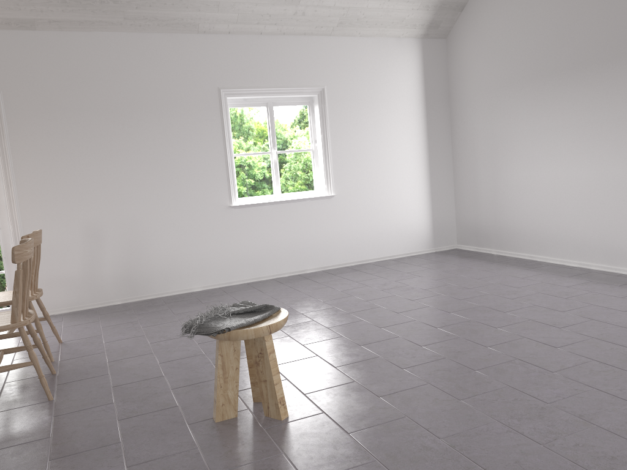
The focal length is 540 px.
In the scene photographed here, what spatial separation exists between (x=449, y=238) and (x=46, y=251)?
4.67 meters

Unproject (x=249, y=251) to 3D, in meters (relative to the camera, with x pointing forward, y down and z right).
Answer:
(5.94, 0.18, -0.70)

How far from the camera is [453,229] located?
7009 millimetres

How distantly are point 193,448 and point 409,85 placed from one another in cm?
530

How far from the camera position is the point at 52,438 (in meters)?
2.59

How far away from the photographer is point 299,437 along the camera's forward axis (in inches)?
94.1

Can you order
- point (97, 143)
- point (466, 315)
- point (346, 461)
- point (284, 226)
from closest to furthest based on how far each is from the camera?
point (346, 461) → point (466, 315) → point (97, 143) → point (284, 226)

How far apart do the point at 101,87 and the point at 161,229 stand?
148 centimetres

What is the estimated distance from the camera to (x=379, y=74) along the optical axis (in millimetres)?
6413

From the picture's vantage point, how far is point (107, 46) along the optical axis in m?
5.21

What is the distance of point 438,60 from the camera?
265 inches

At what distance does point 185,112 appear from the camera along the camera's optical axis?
5.55m

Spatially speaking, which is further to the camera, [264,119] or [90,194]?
[264,119]

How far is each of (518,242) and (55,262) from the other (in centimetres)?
483

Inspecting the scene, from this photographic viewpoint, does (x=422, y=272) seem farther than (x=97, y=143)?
Yes

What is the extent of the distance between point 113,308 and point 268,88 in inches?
110

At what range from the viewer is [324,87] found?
20.1 feet

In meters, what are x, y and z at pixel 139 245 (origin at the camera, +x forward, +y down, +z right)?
(5.47, 0.10, -1.75)

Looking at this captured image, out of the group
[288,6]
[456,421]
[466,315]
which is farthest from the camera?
[288,6]

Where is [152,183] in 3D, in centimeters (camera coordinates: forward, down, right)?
(547, -52, -163)

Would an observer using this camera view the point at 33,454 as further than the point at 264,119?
No

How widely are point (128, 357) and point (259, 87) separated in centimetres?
329

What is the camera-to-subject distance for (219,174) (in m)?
5.74
